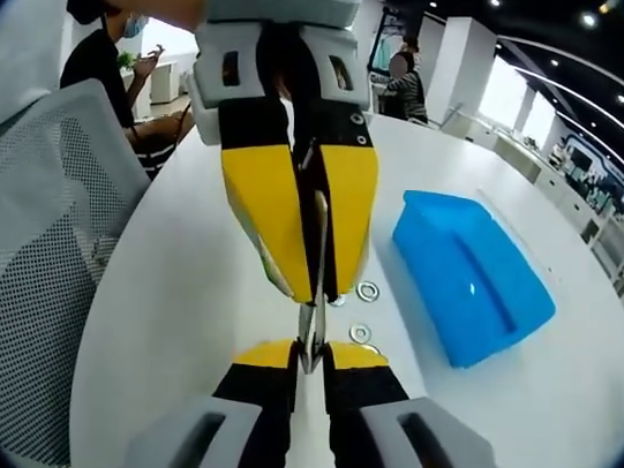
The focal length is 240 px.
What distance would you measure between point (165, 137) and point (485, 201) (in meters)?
0.95

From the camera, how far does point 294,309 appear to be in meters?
0.17

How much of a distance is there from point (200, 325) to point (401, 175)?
0.36m

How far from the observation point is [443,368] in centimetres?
14.4

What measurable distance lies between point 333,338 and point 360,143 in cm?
12.8

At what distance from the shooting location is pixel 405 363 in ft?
0.48

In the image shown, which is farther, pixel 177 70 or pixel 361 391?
pixel 177 70

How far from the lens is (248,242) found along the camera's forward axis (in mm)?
208

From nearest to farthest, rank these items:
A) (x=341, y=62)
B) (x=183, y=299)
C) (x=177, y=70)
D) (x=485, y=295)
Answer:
(x=341, y=62) < (x=183, y=299) < (x=485, y=295) < (x=177, y=70)

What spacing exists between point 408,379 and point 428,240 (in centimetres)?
11.2

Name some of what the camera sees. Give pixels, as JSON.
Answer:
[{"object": "tweezers", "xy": [310, 333]}]

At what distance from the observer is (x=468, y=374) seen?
5.47 inches

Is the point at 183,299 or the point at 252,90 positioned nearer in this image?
the point at 252,90

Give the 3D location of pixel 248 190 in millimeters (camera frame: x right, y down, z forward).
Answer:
(-18, -12, 66)

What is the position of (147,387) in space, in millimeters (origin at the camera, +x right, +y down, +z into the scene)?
(-100, 94, 100)

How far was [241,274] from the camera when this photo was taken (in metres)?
0.18

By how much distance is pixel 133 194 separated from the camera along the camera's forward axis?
0.23 m

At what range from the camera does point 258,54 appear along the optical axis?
0.08 metres
